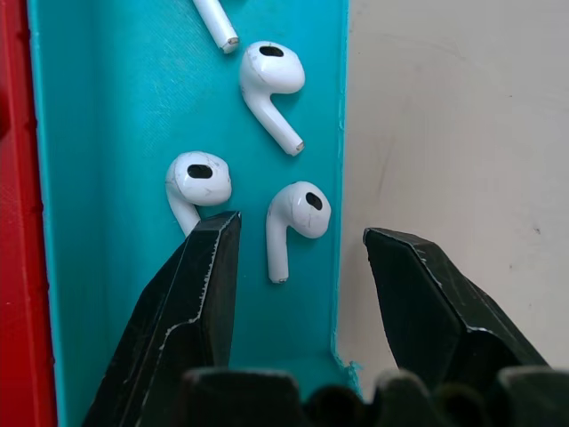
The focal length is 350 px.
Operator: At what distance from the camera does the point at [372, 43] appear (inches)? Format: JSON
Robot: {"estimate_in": 4.3}
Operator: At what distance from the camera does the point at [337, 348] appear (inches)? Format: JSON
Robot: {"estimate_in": 4.6}
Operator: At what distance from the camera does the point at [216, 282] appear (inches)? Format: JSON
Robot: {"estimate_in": 2.7}
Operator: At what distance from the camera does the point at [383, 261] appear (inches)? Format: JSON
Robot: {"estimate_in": 3.7}
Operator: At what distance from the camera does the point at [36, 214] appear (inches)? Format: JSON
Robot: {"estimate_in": 2.9}
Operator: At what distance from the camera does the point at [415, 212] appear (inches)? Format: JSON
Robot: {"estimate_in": 4.6}
